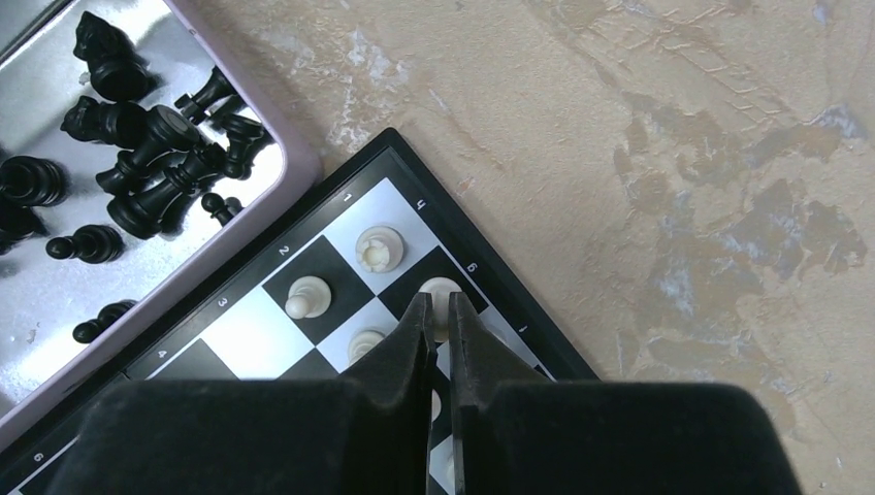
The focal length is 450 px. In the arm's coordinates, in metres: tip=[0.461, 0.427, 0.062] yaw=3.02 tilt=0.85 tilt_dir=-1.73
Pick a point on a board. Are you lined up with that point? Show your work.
Board: pixel (229, 337)
Where the gripper would land if lowered straight down: (438, 285)
Gap right in the picture: about -0.081 m
Gap up in the picture: about -0.018 m
Picture right, in the arm's axes = (cos(yaw), sin(yaw)) = (cos(3.02), sin(3.02)) = (-0.993, 0.121)
Picture up, in the arm's axes = (-sin(yaw), cos(yaw)) = (-0.121, -0.993)
Move = gap right * picture right + gap up * picture up = -0.081 * (-0.993, 0.121) + (-0.018) * (-0.121, -0.993) = (0.083, 0.008) m
Goal = tip + move = (0.461, 0.427) + (0.083, 0.008) = (0.544, 0.435) m
Distance to move = sqrt(0.083^2 + 0.008^2) = 0.083 m
Lined up (within 0.02 m)? 0.083 >= 0.02, so no
